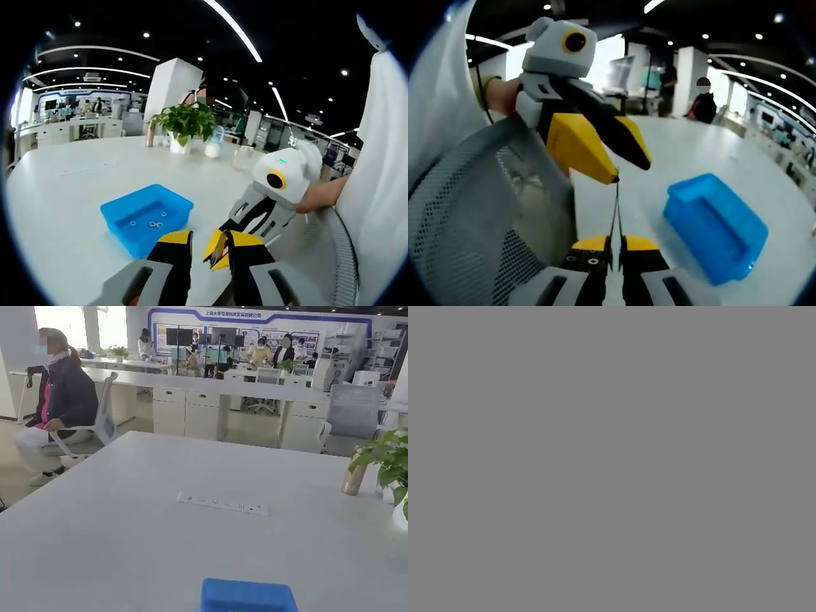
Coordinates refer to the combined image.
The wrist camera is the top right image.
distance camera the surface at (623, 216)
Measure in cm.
19.8 cm.
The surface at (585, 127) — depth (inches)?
It's roughly 3.4 in from the lens.
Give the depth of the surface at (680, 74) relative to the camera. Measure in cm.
About 329.0 cm from the camera.
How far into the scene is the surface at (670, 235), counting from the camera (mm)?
Close to 168 mm.
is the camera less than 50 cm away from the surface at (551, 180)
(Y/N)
Y
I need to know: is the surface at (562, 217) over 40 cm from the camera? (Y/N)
N
